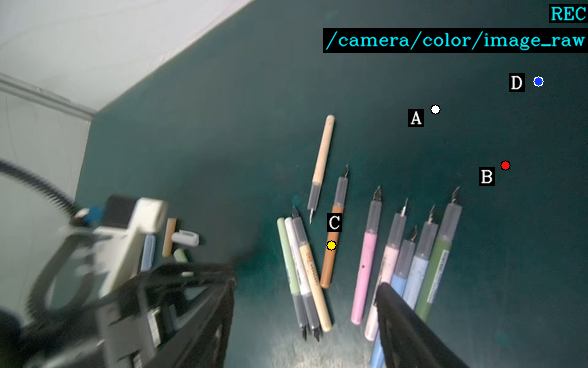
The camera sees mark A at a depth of 20.8 cm.
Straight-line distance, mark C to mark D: 22.7 cm.
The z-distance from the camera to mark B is 17.4 cm.
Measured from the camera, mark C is 21.9 cm away.
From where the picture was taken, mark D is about 17.5 cm away.
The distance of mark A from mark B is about 7.4 cm.
